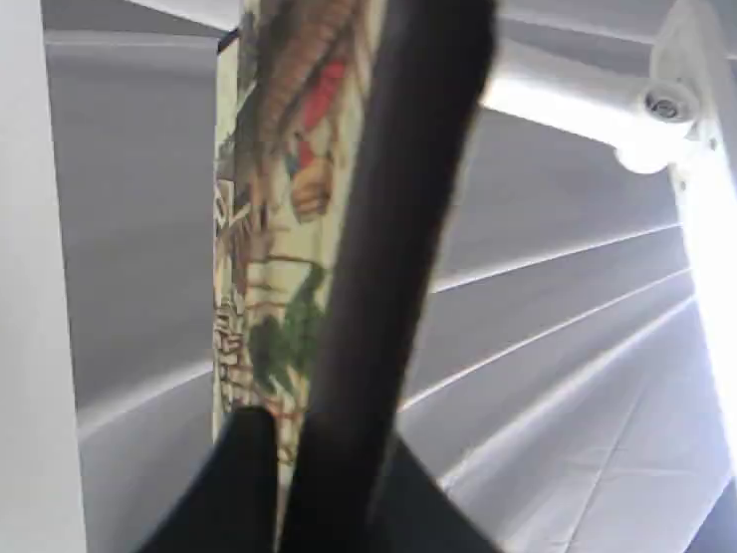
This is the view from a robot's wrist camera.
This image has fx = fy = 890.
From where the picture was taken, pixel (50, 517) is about 0.66 m away.
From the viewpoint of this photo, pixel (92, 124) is 1.31 m away.
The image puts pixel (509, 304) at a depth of 1.49 m.
